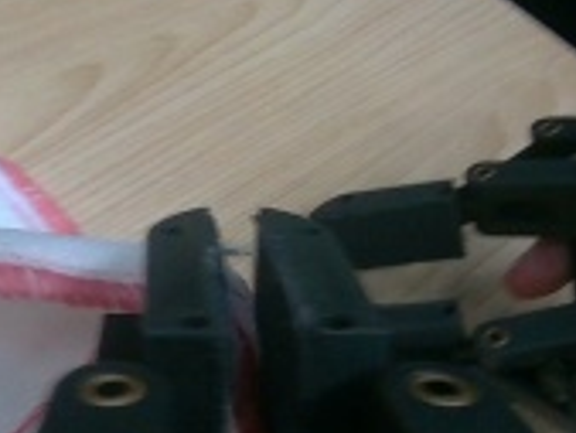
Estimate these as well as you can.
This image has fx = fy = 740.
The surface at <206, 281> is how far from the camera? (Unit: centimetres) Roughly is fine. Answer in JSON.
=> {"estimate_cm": 9}
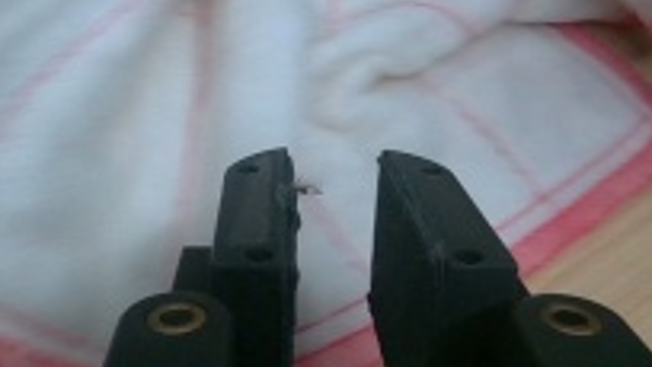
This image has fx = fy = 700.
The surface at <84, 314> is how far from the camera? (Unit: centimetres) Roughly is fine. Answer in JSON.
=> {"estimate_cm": 13}
